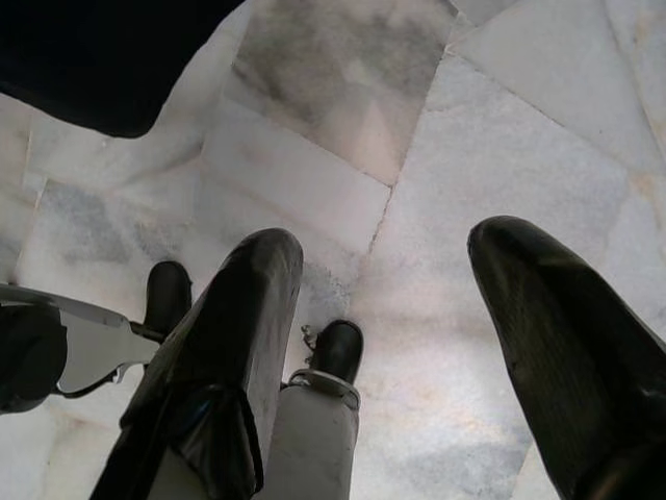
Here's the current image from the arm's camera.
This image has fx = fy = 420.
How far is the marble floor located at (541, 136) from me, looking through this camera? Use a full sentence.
The estimated depth of the marble floor located at (541, 136) from the camera is 635 mm.
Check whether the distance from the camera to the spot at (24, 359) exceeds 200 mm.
Yep
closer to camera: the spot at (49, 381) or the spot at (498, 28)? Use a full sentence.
The nearer to the camera, of the spot at (49, 381) and the spot at (498, 28), is the spot at (49, 381).
